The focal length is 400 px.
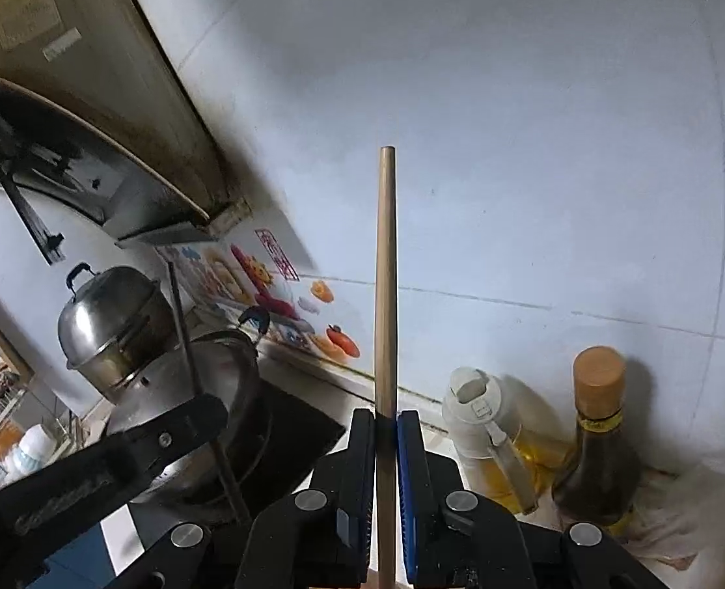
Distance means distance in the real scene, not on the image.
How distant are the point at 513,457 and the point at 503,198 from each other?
19.2 cm

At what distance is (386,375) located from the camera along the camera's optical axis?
0.120 meters

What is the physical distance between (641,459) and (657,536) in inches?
3.04

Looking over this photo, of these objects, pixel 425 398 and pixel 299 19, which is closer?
pixel 299 19

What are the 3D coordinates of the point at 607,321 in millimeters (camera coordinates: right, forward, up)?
(159, 227, -16)

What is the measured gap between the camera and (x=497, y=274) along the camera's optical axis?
271 millimetres

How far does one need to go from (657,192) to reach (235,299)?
0.729 m

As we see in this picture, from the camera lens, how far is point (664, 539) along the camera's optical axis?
0.227m

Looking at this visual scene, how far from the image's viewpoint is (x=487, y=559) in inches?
2.23

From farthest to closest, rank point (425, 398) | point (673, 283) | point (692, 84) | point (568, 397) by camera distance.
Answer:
1. point (425, 398)
2. point (568, 397)
3. point (673, 283)
4. point (692, 84)

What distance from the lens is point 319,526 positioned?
76 millimetres

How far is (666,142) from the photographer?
135 millimetres

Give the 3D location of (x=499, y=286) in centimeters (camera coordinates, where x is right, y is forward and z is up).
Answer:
(9.8, 27.8, 0.7)

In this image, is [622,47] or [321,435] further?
[321,435]

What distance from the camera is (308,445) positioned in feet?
1.840

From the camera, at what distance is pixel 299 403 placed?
2.126 feet

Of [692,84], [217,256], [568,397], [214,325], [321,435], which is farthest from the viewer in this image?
[214,325]

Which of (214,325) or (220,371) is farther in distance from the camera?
(214,325)

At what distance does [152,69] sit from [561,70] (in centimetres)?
41.1

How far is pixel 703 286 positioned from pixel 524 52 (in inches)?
6.12

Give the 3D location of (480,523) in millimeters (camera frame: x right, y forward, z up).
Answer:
(22, 67, -44)

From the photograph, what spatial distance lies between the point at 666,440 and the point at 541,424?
130mm

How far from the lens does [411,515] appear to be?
0.241ft
